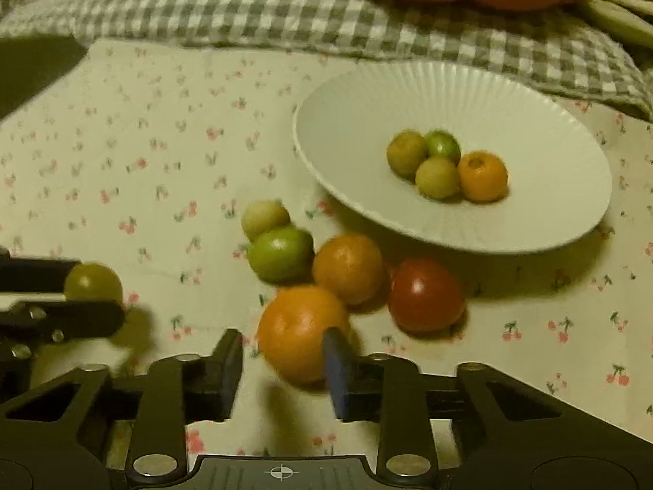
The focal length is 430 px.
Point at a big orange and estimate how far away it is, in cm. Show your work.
Pixel: (297, 319)
Endpoints: (277, 373), (324, 289)
Apparent size = sqrt((324 - 277)^2 + (373 - 289)^2) = 96 px
Actual size: about 4.1 cm
Distance = focal length * actual size / apparent size = 430 * 4.1 / 96 = 18.4 cm
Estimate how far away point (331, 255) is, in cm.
20.9
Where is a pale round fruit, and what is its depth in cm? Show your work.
Pixel: (261, 217)
Endpoints: (242, 226), (284, 207)
Apparent size = sqrt((284 - 242)^2 + (226 - 207)^2) = 46 px
Actual size: about 2.6 cm
Distance = focal length * actual size / apparent size = 430 * 2.6 / 46 = 24.3 cm
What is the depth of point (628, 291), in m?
0.198
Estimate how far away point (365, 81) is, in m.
0.313
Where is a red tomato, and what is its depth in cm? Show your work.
Pixel: (425, 301)
Endpoints: (421, 258), (429, 331)
Apparent size = sqrt((429 - 421)^2 + (331 - 258)^2) = 73 px
Actual size: about 3.4 cm
Distance = focal length * actual size / apparent size = 430 * 3.4 / 73 = 20.0 cm
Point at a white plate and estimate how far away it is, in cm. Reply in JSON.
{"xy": [347, 121], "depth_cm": 28.9}
